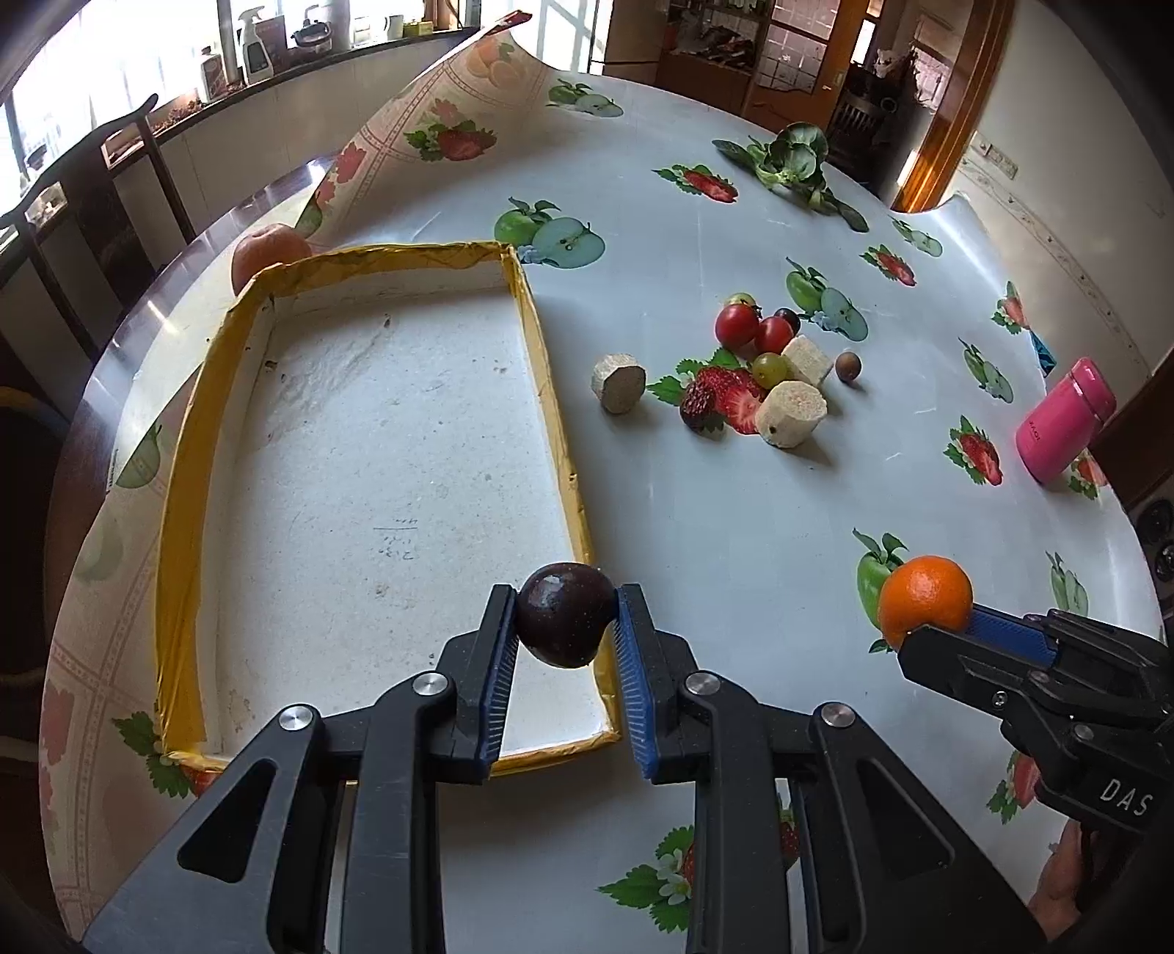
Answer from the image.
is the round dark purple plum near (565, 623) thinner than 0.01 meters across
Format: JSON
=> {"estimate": false}
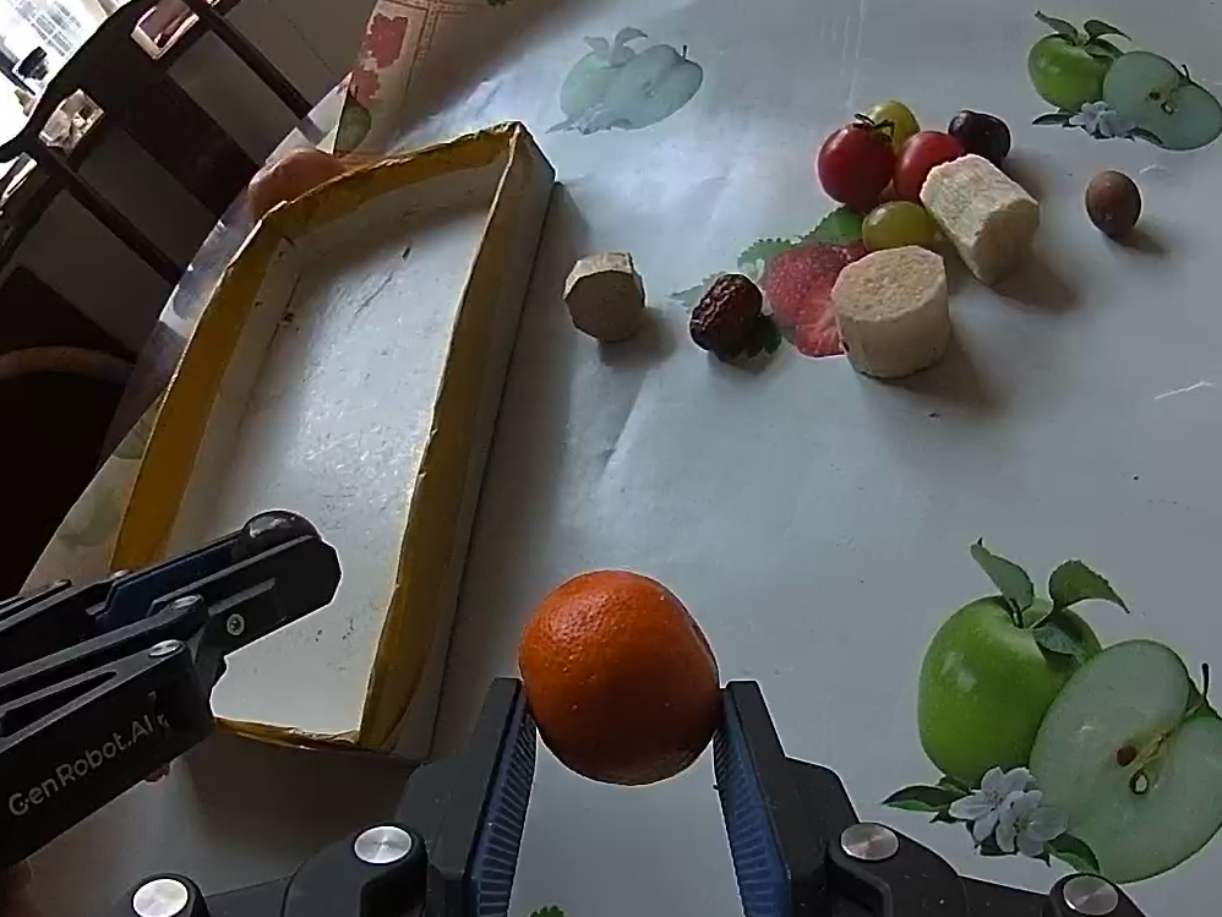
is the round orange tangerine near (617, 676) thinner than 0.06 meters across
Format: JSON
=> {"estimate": true}
